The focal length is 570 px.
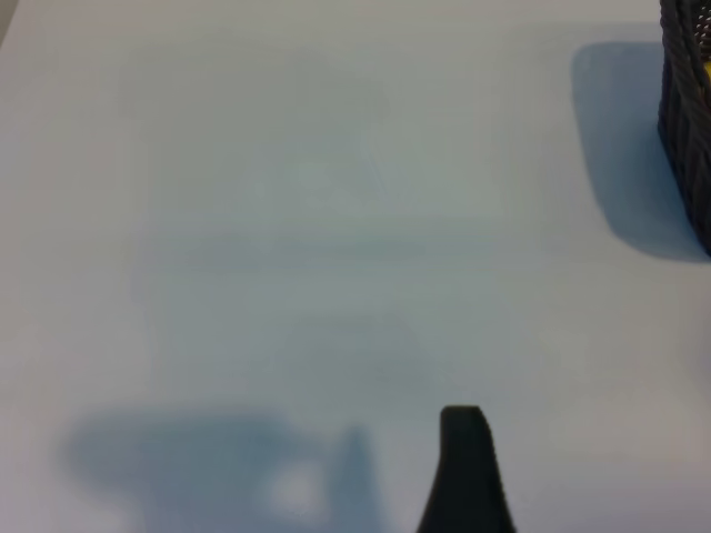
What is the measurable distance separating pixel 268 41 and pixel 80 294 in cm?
20.1

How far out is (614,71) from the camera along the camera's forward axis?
0.371 m

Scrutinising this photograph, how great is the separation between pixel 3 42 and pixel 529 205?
1.146 ft

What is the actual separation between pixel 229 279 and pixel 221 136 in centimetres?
9.6

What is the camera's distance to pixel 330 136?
340mm

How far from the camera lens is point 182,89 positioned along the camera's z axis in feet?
1.175

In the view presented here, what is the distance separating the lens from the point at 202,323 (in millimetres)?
280

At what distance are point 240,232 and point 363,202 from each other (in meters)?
0.069

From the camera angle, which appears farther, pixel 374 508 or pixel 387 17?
pixel 387 17

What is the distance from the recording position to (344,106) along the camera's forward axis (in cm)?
35.2

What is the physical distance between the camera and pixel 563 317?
0.283m

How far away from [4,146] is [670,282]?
0.373 metres

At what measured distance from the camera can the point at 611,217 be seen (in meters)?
0.313

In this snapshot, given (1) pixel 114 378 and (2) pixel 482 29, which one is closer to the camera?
(1) pixel 114 378

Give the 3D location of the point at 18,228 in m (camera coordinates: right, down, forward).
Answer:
(-0.182, -0.013, 0.307)

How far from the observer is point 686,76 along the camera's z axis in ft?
0.859

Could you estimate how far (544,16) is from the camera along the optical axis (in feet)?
1.301

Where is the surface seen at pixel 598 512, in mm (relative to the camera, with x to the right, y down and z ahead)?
(98, 108, 240)

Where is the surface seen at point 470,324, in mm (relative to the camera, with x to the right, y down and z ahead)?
(53, 36, 280)

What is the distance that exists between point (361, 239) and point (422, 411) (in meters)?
0.095
